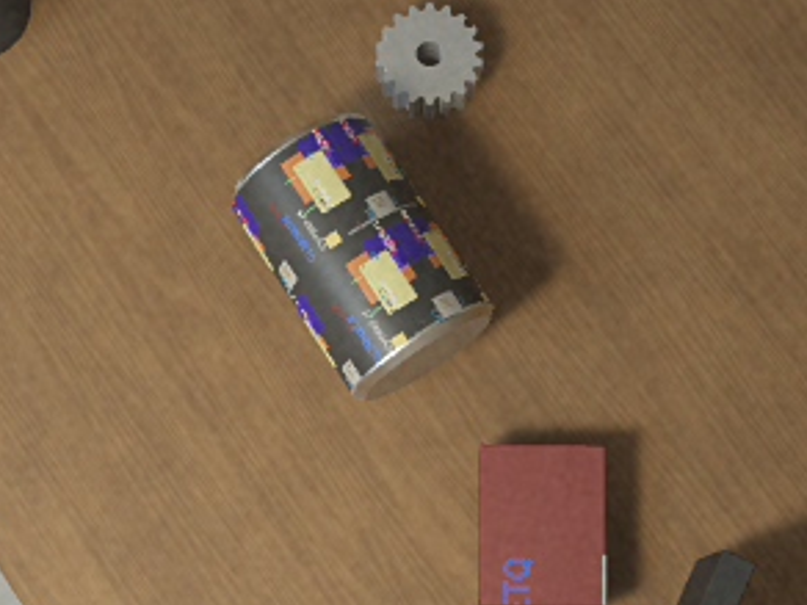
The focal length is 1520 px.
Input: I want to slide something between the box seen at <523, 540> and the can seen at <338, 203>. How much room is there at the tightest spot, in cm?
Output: 4.4
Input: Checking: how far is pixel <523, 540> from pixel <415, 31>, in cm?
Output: 24.5
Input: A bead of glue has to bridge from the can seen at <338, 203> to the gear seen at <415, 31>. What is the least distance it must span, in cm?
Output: 2.6
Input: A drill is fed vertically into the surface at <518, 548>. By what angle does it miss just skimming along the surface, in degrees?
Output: 90
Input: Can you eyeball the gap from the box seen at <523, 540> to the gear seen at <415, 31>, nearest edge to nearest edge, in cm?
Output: 16.2
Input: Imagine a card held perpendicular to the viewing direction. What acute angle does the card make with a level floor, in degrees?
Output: 14
